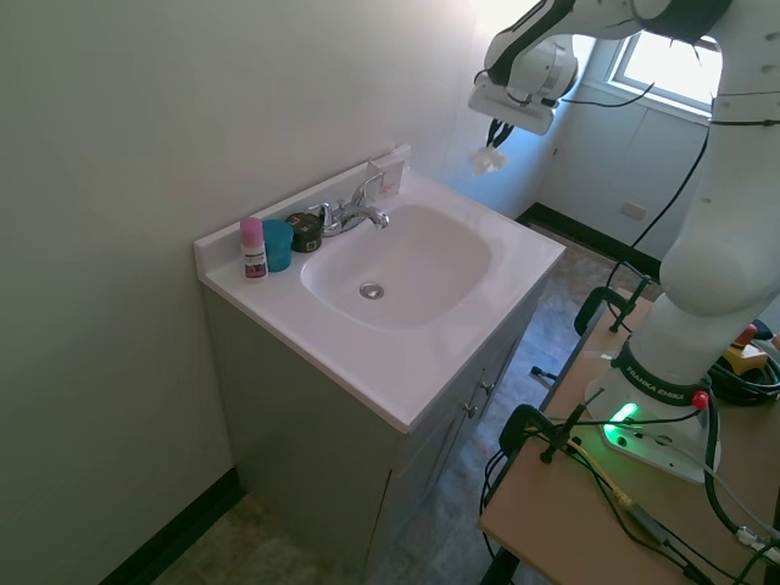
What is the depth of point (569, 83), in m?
0.896
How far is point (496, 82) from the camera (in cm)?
90.0
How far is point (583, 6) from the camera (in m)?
0.707
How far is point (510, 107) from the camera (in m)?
1.073
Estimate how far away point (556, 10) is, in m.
0.733
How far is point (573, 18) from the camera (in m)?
0.724
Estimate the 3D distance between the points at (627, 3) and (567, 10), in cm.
8.6
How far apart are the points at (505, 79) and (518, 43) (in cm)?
7.9
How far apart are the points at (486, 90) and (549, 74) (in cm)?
19.2
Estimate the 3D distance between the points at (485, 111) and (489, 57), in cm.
20.4
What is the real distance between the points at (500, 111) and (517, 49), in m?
0.261
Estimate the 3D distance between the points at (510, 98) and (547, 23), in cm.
29.4
